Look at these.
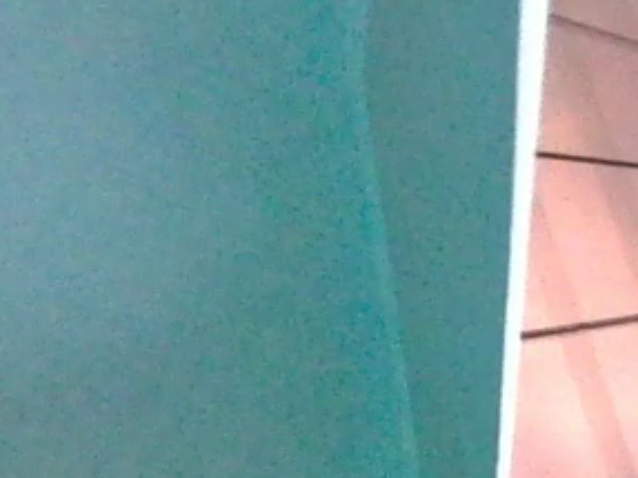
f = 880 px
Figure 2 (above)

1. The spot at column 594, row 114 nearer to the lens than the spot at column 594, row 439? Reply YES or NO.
NO
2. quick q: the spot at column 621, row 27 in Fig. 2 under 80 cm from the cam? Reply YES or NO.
YES
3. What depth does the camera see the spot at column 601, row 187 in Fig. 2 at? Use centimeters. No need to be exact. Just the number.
51
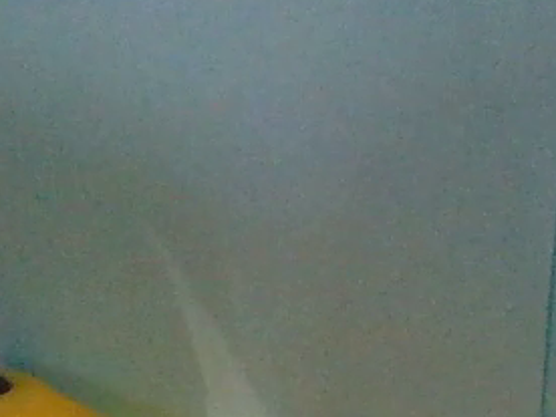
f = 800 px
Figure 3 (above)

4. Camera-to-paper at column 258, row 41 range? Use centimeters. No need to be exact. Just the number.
8
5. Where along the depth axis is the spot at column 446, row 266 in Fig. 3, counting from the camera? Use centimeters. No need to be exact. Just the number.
7
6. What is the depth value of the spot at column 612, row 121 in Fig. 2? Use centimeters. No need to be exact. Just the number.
55
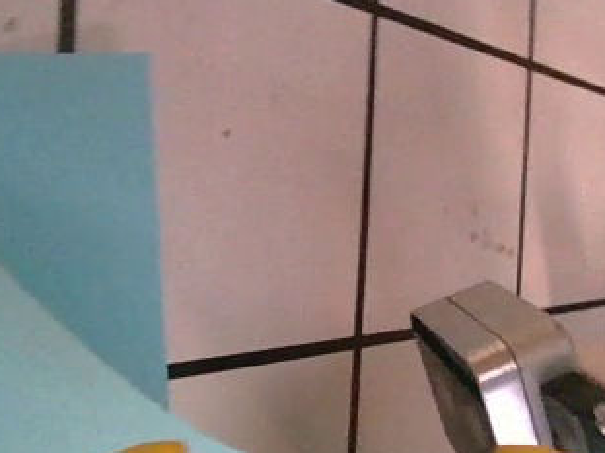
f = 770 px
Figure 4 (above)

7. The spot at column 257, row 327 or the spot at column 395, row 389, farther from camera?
spot at column 395, row 389
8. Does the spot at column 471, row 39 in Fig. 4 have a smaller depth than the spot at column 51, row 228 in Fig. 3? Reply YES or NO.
NO
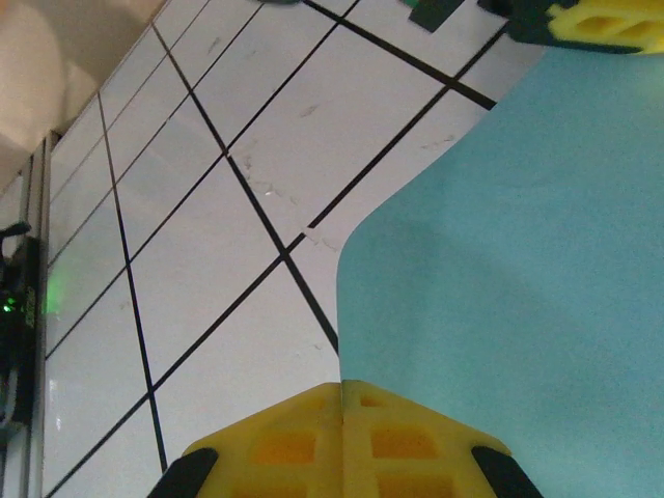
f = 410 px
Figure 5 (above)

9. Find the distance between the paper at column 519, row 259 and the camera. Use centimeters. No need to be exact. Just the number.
12
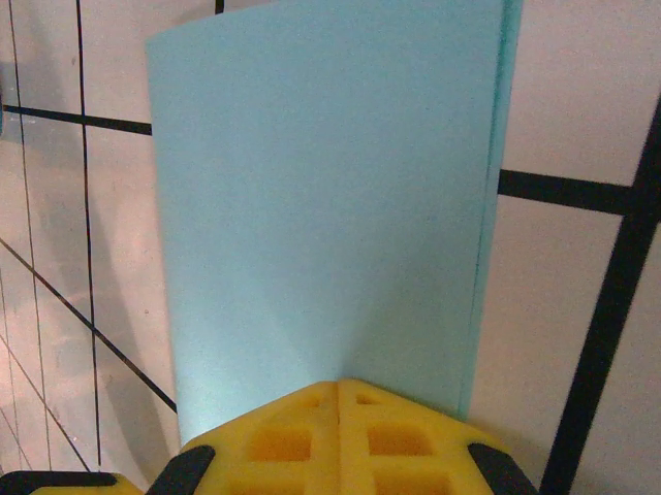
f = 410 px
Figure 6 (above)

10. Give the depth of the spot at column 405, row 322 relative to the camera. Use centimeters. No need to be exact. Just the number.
7
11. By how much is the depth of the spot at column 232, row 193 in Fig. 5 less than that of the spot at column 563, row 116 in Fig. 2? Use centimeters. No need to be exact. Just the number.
28
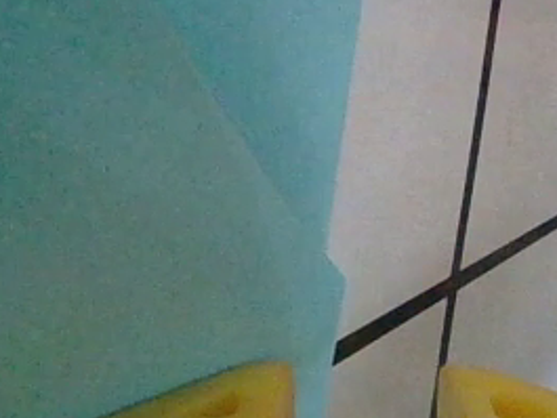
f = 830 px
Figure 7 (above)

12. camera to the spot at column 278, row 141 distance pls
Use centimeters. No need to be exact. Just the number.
10
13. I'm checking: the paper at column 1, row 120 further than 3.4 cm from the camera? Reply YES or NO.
YES
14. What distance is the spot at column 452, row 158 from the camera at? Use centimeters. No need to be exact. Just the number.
14
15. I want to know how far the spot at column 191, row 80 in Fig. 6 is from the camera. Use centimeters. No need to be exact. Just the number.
10
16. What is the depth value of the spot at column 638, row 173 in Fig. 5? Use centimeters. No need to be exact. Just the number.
11
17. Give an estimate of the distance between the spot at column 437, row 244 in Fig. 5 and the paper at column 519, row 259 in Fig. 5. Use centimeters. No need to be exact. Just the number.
3
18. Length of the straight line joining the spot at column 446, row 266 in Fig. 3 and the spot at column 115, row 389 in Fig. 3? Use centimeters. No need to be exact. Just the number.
7
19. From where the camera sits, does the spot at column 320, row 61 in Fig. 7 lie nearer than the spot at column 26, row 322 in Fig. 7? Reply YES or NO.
NO
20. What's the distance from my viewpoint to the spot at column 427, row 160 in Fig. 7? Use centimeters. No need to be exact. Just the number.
14
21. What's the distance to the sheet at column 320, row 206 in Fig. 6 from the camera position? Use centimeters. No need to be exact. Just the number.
8
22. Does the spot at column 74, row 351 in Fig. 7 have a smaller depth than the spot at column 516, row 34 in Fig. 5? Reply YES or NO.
YES
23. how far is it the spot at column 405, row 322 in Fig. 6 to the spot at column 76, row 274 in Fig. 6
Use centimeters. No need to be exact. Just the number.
17
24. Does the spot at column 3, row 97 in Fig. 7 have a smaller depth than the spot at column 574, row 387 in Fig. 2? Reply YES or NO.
YES
